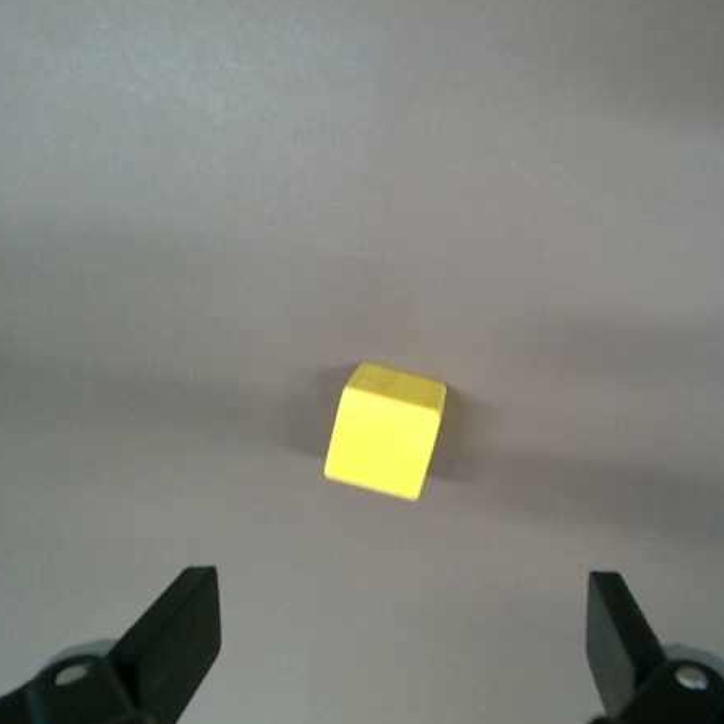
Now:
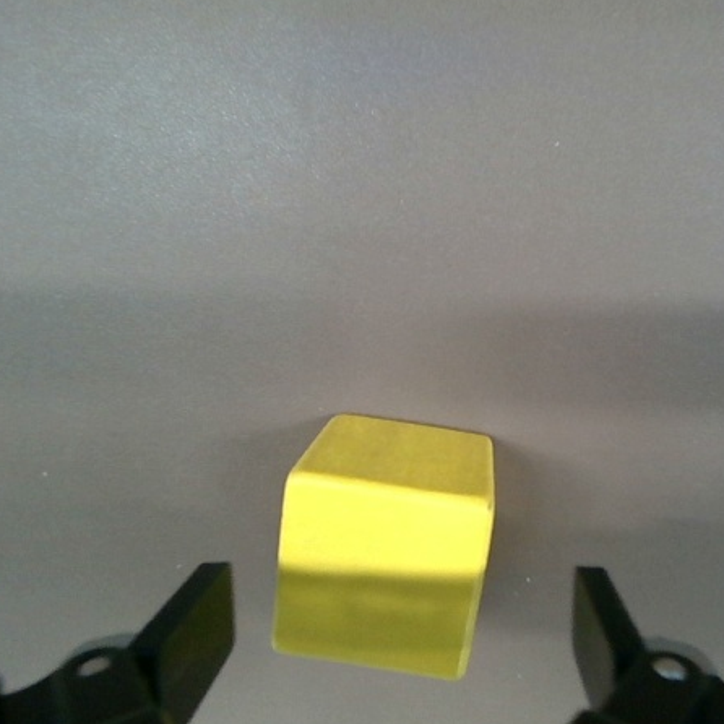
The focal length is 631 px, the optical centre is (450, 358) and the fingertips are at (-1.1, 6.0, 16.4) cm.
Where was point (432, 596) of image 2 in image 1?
[407, 456]
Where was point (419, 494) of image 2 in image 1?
[406, 405]
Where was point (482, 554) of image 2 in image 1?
[433, 438]
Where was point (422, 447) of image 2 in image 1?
[409, 384]
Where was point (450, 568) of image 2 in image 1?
[417, 444]
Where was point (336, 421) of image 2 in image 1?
[363, 366]
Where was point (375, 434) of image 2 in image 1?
[385, 375]
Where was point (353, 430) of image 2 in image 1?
[373, 372]
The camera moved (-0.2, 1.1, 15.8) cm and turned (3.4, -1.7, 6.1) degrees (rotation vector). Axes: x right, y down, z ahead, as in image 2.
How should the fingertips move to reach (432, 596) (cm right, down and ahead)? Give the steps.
Same point in image 1: (407, 456)
Lens distortion: small
With the camera's turn undone = (407, 456) rotated by (-3.4, 1.7, -6.1) degrees = (438, 498)
Shift in y = 498 - 596 = -98 px
Pixels from centre = 498 - 358 = 140 px
Depth = (focal length * move down - pixels from centre * move ahead) / shift = (631 * 1.1 - 140 * 15.8) / (-98) = (694.1 - 2212) / (-98) = -1517.9 / (-98) = 15.5 cm
Right of the camera = (x - centre x) * depth / focal length = (432 - 450) * 15.5 / 631 = -0.4 cm
Down from the camera = (y - centre y) * depth / focal length = (596 - 358) * 15.5 / 631 = 5.8 cm
From the fingertips = (right, down, depth) - fingertips = (-0.4, 5.8, 15.5) - (-1.1, 6.0, 16.4) = (0.7, -0.2, -0.9) cm
Between the fingers? yes
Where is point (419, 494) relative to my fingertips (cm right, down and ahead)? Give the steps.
Same point in image 1: (406, 405)
Lens distortion: small
With the camera's turn undone = (406, 405) rotated by (-3.4, 1.7, -6.1) degrees = (432, 446)
Shift in y = 446 - 494 = -48 px
Pixels from centre = 446 - 358 = 88 px
Depth = (focal length * move down - pixels from centre * move ahead) / shift = (631 * 1.1 - 88 * 15.8) / (-48) = (694.1 - 1390.4) / (-48) = -696.3 / (-48) = 14.5 cm
Right of the camera = (x - centre x) * depth / focal length = (419 - 450) * 14.5 / 631 = -0.7 cm
Down from the camera = (y - centre y) * depth / focal length = (494 - 358) * 14.5 / 631 = 3.1 cm
From the fingertips = (right, down, depth) - fingertips = (-0.7, 3.1, 14.5) - (-1.1, 6.0, 16.4) = (0.4, -2.9, -1.9) cm
Between the fingers? no
